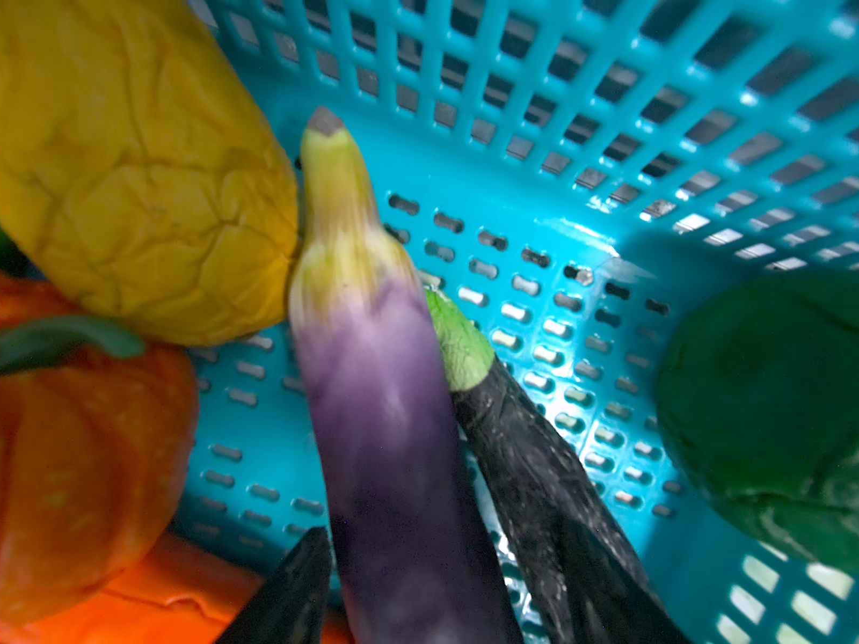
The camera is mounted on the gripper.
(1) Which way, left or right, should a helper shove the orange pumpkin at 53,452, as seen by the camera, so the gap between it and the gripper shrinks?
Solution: Right
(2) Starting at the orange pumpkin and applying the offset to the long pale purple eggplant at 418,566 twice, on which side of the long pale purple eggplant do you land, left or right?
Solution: Right
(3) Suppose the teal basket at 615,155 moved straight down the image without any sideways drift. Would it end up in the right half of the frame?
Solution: Yes
